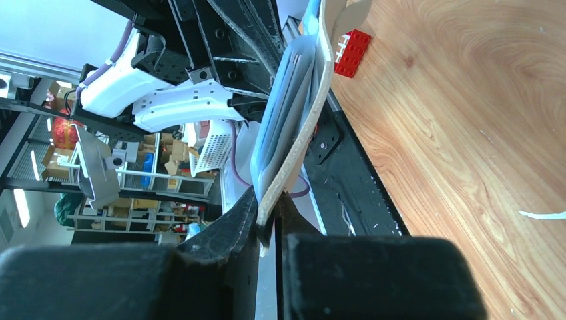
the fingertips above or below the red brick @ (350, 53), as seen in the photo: below
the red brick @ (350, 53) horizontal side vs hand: right
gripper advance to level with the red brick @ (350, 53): 29.5 cm
